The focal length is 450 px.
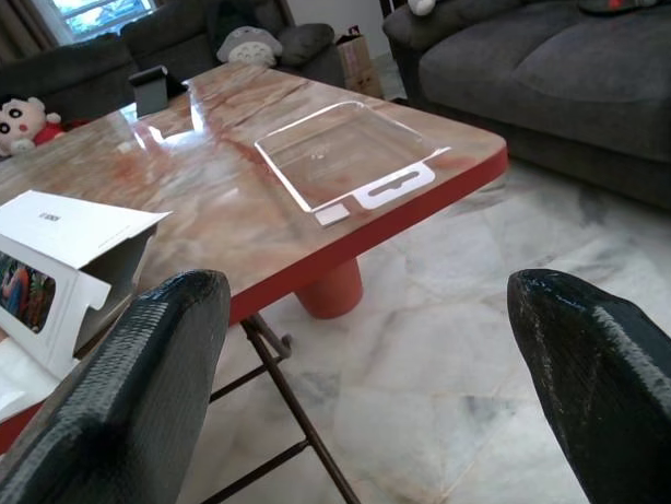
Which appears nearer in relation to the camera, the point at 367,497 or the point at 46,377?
the point at 46,377

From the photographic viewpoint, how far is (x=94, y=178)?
1.853 feet

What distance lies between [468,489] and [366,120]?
73.4cm

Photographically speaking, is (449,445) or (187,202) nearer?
(187,202)

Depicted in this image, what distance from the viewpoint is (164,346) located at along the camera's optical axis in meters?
0.066

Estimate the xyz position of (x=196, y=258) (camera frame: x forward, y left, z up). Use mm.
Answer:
(310, 98, -5)

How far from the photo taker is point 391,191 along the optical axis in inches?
10.81

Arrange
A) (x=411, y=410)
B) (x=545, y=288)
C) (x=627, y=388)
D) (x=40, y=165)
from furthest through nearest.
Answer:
(x=411, y=410) > (x=40, y=165) > (x=545, y=288) > (x=627, y=388)

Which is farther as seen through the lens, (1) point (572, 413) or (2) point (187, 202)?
(2) point (187, 202)

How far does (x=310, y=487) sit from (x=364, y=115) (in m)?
0.792

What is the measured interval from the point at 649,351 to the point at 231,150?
0.461 meters

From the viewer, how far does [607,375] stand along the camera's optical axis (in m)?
0.066

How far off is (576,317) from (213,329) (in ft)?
0.221

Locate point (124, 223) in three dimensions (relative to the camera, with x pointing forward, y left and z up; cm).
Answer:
(28.4, 13.6, 1.8)

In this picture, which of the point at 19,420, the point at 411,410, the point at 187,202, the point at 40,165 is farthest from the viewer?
the point at 411,410

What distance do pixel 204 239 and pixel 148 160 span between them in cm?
28.2

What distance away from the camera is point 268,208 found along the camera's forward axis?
335mm

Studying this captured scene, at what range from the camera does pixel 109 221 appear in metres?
0.296

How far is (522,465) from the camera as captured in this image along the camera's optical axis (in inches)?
32.66

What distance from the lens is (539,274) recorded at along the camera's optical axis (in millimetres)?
89

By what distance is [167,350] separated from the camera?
6.6 cm

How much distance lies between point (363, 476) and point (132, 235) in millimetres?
810

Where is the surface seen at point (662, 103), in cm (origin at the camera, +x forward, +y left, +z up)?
(92.1, -68.4, 31.1)
